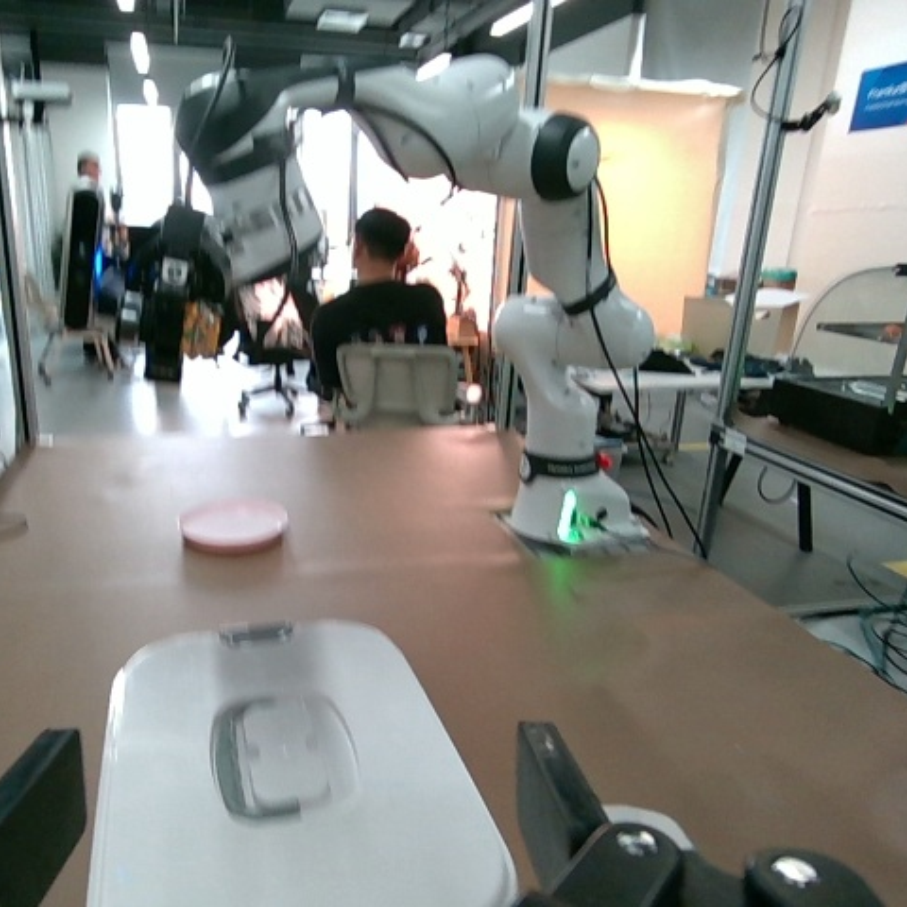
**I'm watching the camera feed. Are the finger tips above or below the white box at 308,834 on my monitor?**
above

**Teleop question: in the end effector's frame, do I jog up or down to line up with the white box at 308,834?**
down

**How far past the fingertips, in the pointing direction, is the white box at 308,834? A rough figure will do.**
27cm

